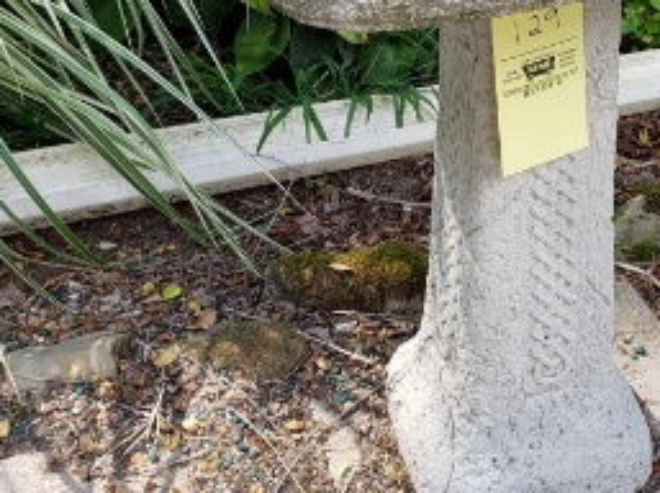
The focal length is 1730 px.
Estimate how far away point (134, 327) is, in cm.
183.1
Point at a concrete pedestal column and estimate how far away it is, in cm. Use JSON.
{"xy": [517, 317], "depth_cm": 149.4}
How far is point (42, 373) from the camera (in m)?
1.748
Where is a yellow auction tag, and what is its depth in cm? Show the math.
Position in the image: (540, 86)
Edges: (535, 165), (545, 6)
Span in pixels = √((545 − 535)² + (165 − 6)²) = 159 px
Actual span ≈ 12.4 cm
Depth = focal length × actual span / span in pixels = 1730 × 12.4 / 159 = 134.9 cm
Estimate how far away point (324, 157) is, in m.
2.062
